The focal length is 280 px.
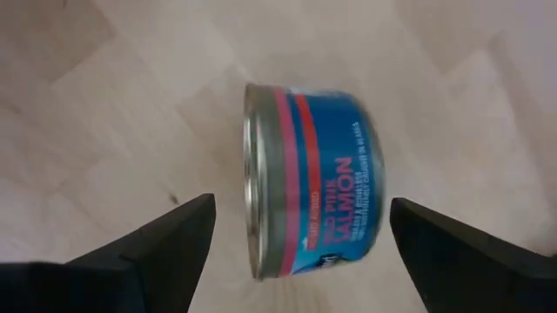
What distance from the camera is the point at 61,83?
15.4 centimetres

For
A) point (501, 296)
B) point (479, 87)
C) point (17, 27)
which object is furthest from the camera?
point (479, 87)

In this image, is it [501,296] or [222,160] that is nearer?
[501,296]

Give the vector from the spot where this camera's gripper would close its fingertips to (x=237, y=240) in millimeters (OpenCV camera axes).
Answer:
(-38, 34, 69)

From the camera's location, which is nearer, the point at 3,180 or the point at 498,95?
the point at 3,180

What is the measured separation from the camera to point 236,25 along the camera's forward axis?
0.16 metres

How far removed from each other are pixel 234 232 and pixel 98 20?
0.14 meters

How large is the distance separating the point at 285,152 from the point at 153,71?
0.12m

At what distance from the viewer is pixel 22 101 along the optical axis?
0.15m

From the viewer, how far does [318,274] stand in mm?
189

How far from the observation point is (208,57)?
16.1 centimetres

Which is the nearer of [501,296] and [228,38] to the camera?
[501,296]

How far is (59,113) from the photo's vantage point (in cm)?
15.6

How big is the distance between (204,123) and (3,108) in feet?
0.35

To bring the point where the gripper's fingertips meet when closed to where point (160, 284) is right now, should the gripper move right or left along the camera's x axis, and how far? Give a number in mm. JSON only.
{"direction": "left", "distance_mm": 38}

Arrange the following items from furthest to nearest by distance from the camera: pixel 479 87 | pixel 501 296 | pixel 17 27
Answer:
pixel 479 87, pixel 17 27, pixel 501 296

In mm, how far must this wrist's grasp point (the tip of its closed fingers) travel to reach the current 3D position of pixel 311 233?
23

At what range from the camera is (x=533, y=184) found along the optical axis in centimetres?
19.9

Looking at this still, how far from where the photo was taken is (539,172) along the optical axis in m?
0.20

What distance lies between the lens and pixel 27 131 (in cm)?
15.5

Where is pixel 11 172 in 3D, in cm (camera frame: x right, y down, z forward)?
(-15.2, 0.8, 15.7)

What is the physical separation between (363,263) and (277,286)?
6.1 cm

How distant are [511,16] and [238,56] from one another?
176 millimetres

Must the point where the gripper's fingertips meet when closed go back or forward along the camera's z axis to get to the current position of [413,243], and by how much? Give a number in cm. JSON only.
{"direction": "back", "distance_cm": 1.9}

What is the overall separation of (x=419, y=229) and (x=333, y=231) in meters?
0.03

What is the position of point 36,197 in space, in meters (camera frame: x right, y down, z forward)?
(-0.141, 0.023, 0.161)

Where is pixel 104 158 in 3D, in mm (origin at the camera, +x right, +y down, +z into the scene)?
(-102, 0, 162)
